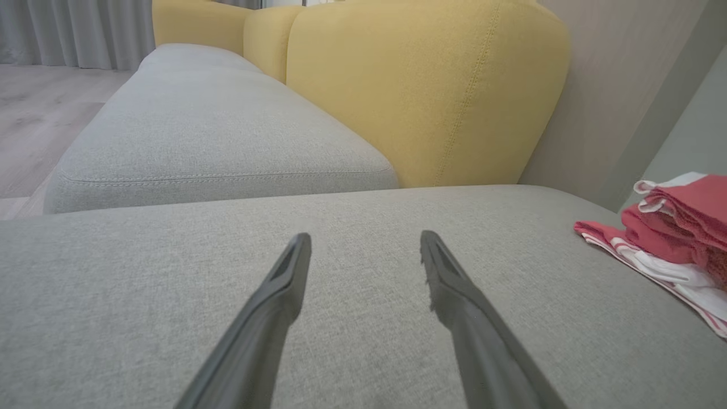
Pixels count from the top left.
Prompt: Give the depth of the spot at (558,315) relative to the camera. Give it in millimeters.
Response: 196 mm.

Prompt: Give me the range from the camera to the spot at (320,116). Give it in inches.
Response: 28.1 in.

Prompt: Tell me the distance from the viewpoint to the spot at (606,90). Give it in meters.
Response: 0.550 m.

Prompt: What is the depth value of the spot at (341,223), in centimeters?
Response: 25.9 cm.

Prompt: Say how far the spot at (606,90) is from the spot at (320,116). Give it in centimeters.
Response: 63.4 cm.

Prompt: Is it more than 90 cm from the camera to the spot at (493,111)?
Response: No.

